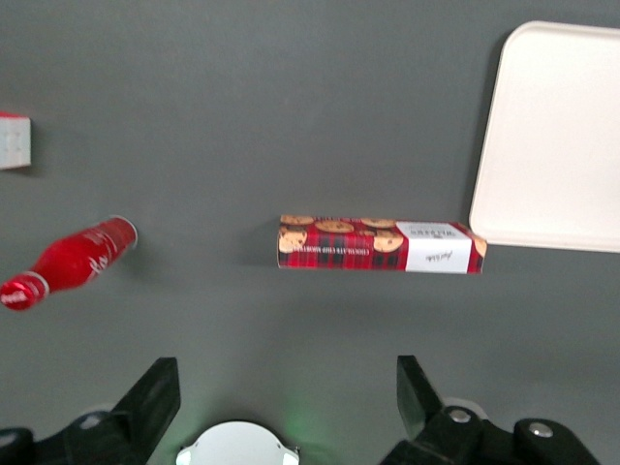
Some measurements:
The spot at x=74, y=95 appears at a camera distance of 431 mm.
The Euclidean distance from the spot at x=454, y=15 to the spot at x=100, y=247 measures 468 mm.
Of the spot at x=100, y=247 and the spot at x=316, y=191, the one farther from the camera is the spot at x=316, y=191.
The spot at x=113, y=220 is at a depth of 456 mm.
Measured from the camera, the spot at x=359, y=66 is 442 mm away.
